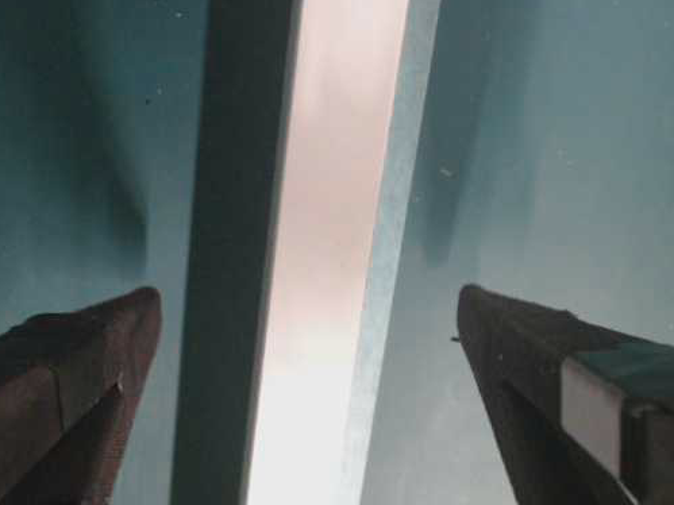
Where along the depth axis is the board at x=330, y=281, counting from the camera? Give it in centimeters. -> ~17.3 cm.
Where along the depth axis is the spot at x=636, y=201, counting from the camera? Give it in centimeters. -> ~18.3 cm.
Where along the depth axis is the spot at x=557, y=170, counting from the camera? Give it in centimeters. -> ~18.0 cm.
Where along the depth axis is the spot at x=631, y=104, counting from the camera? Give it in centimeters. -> ~17.7 cm.
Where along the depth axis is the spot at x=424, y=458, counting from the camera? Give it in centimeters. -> ~19.7 cm.
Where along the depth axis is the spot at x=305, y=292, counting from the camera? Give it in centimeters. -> ~17.3 cm.
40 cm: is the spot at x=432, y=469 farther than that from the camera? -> No.
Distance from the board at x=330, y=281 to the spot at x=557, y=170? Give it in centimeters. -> ~5.3 cm.
